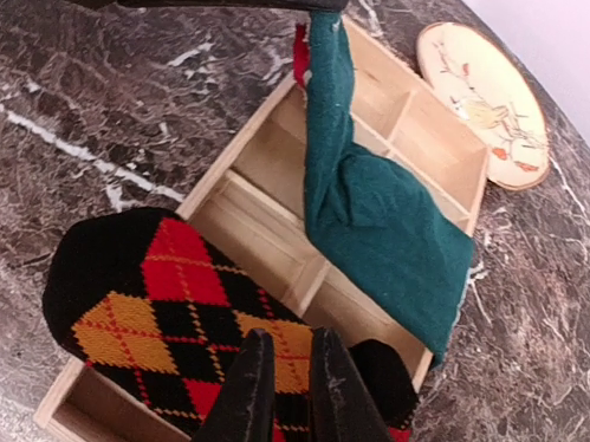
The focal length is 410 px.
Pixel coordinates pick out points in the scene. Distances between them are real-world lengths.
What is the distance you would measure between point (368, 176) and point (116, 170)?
14.6 centimetres

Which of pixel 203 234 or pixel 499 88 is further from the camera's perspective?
pixel 499 88

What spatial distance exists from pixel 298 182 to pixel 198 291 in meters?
0.127

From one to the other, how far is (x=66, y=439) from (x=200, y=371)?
0.215 ft

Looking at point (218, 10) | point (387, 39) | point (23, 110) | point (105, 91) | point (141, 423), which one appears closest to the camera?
point (141, 423)

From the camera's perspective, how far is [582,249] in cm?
42.0

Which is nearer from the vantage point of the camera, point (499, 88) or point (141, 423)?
point (141, 423)

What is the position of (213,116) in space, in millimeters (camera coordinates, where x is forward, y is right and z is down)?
(262, -55, -70)

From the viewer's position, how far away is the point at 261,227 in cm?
24.0

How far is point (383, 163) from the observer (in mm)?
221

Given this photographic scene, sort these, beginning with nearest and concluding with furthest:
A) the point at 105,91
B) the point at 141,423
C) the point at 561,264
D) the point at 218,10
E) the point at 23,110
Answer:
the point at 141,423, the point at 23,110, the point at 105,91, the point at 218,10, the point at 561,264

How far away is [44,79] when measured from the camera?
0.714ft

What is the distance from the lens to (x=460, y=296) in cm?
23.3

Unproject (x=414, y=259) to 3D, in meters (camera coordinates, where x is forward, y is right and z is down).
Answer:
(0.222, 0.068, 0.022)

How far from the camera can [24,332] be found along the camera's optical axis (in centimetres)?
17.8

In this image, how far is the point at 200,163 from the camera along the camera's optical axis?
0.816 feet

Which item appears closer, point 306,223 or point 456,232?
point 306,223

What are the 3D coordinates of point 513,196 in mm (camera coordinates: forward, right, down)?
(378, 227, -23)

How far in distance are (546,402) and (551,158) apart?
0.294 metres

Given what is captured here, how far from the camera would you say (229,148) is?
7.87 inches

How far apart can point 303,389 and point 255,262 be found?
0.090m

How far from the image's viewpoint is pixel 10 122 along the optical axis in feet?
0.662
